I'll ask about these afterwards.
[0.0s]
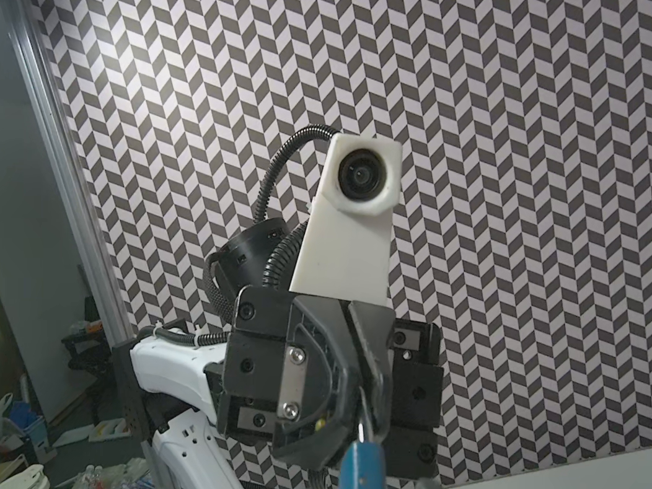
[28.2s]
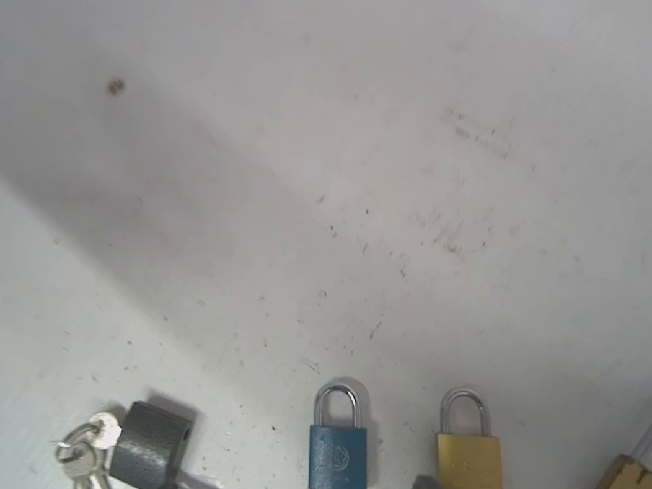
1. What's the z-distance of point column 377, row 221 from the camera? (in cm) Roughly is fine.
21 centimetres.
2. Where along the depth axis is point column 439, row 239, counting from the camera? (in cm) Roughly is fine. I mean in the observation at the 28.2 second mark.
20 centimetres.
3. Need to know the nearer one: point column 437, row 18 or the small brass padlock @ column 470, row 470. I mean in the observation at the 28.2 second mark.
The small brass padlock @ column 470, row 470.
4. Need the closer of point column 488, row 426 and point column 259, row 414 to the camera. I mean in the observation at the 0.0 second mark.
Point column 259, row 414.
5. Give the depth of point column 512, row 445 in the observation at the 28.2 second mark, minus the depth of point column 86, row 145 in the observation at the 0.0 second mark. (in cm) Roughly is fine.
-47 centimetres.
